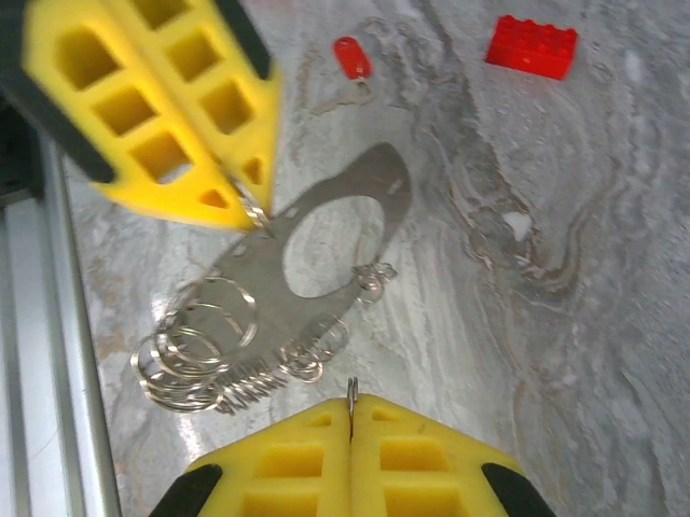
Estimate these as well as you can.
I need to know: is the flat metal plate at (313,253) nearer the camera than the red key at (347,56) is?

yes

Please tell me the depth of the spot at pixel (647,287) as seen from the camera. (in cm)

26.9 centimeters

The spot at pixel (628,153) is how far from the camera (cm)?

30.6 centimeters

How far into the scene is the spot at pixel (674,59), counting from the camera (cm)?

33.7 centimeters

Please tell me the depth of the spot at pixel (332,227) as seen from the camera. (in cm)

29.3 centimeters

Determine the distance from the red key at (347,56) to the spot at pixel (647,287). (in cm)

28.0 centimeters

